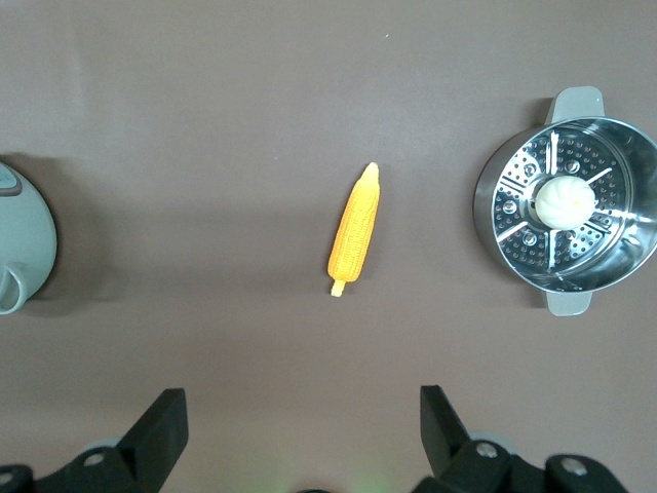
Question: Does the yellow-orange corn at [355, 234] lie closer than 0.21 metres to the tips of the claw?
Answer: no

